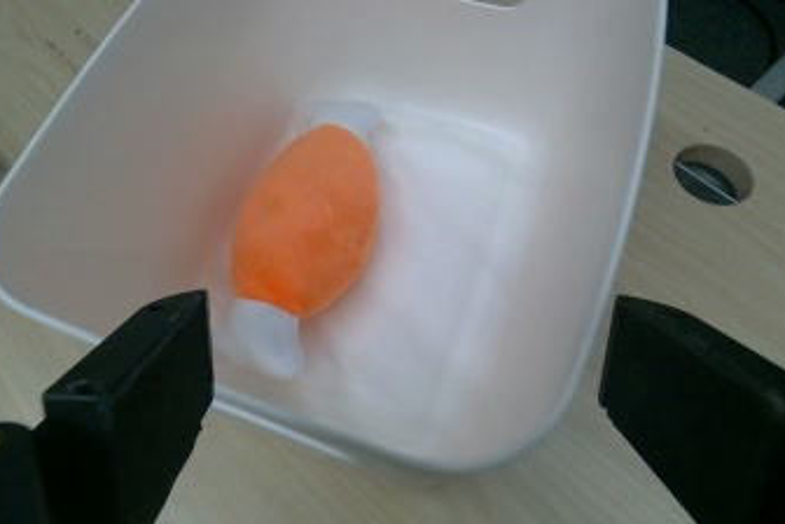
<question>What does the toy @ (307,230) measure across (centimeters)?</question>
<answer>7.3 centimeters</answer>
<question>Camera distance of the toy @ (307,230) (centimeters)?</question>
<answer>26.3 centimeters</answer>
